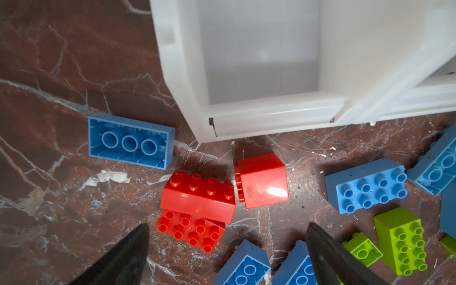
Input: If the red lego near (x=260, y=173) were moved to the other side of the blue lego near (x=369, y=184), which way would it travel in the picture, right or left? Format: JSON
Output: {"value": "right"}
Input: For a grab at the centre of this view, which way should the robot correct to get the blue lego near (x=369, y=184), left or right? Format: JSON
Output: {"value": "right"}
